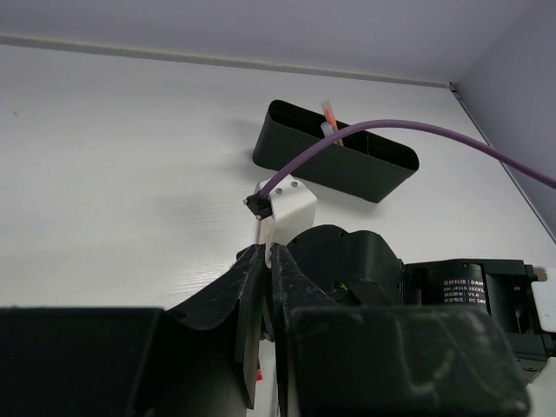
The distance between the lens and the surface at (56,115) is 18.1 inches.
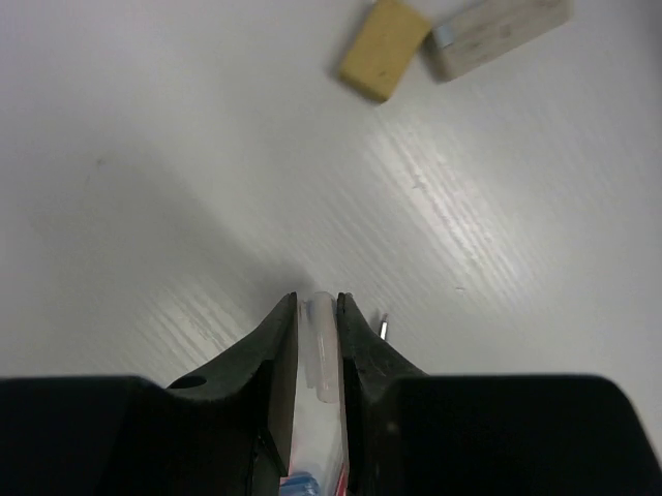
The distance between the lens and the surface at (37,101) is 5.7 inches.
